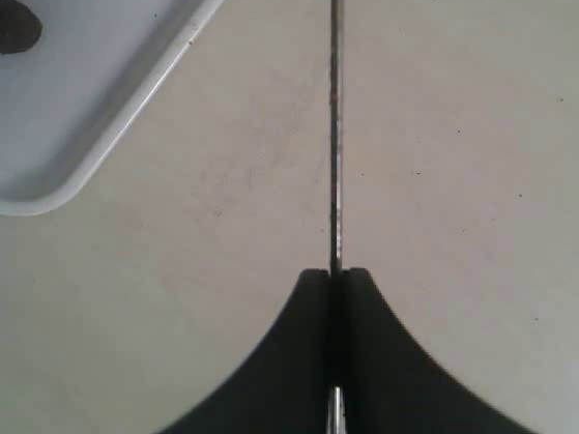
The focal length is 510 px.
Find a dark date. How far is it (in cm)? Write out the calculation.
Location: (16, 26)
Opposite edges: (21, 2), (21, 52)
Size in the image = 52 - 2 = 50 px
True size ~ 2.1 cm
Depth = focal length * true size / size in the image = 510 * 2.1 / 50 = 21.4 cm
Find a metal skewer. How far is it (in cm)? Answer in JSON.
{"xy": [335, 92], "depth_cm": 23.9}
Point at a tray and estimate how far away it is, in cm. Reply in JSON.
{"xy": [123, 70], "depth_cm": 23.4}
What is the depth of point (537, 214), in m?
0.245
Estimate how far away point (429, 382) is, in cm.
7.3
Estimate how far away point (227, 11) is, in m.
0.237
